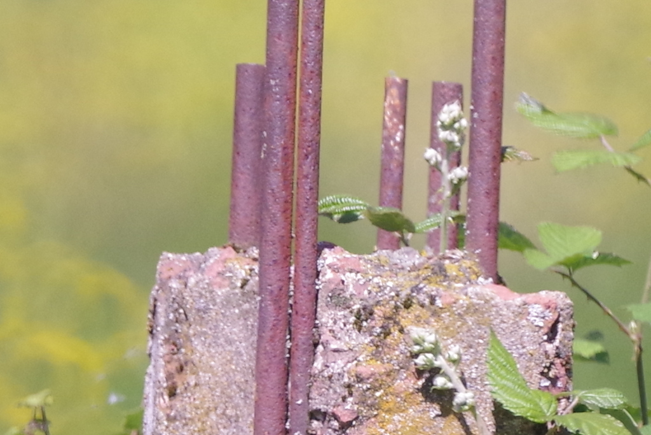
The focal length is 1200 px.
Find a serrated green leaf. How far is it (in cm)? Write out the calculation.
Location: (565, 120)
Endpoints: (515, 107), (616, 133)
Size in the image = √((616 − 515)² + (133 − 107)²) = 104 px
Actual size ≈ 5.7 cm
Depth = focal length × actual size / size in the image = 1200 × 5.7 / 104 = 65.8 cm
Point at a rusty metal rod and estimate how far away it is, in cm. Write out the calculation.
Location: (246, 156)
Endpoints: (243, 247), (250, 63)
Size in the image = √((250 − 243)² + (247 − 63)²) = 184 px
Actual size ≈ 10.1 cm
Depth = focal length × actual size / size in the image = 1200 × 10.1 / 184 = 65.9 cm
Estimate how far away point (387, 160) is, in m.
0.753
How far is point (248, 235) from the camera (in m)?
0.661
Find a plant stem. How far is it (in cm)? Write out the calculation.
Location: (445, 199)
Endpoints: (442, 253), (446, 146)
Size in the image = √((446 − 442)² + (253 − 146)²) = 107 px
Actual size ≈ 5.7 cm
Depth = focal length × actual size / size in the image = 1200 × 5.7 / 107 = 63.9 cm
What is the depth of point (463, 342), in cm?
59.4
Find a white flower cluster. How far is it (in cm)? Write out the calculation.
Location: (452, 141)
Endpoints: (451, 103), (452, 185)
Size in the image = √((452 − 451)² + (185 − 103)²) = 82 px
Actual size ≈ 4.4 cm
Depth = focal length × actual size / size in the image = 1200 × 4.4 / 82 = 64.4 cm
